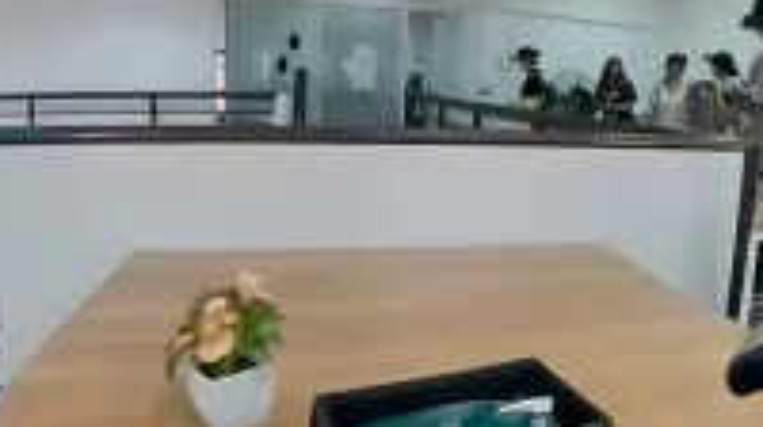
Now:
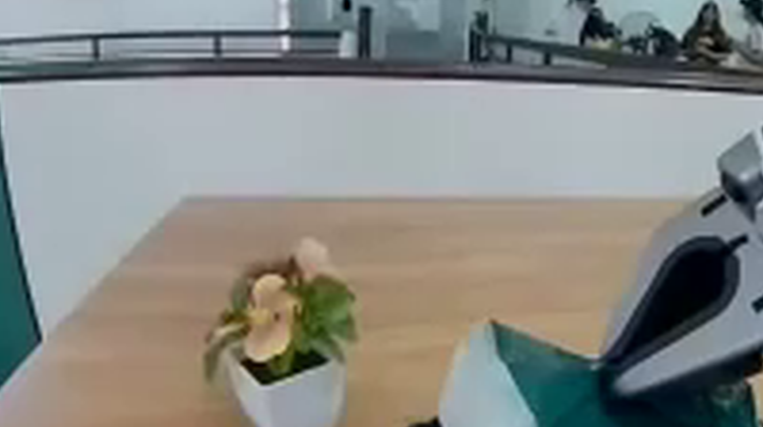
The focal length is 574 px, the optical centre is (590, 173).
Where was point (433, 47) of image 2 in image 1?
[368, 108]
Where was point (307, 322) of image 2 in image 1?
[245, 334]
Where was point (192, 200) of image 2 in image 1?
[143, 252]
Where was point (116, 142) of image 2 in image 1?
[72, 202]
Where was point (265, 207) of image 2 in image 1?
[213, 258]
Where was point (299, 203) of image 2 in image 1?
[245, 255]
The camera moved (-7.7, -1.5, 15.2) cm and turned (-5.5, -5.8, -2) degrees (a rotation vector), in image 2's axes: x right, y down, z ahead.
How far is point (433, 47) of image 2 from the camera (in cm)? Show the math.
Match in image 1: (368, 108)
Lens distortion: too large to triangulate
Depth ~ 603.8 cm
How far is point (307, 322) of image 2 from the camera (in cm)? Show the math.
Match in image 1: (245, 334)
Lens distortion: too large to triangulate
Depth ~ 38.1 cm
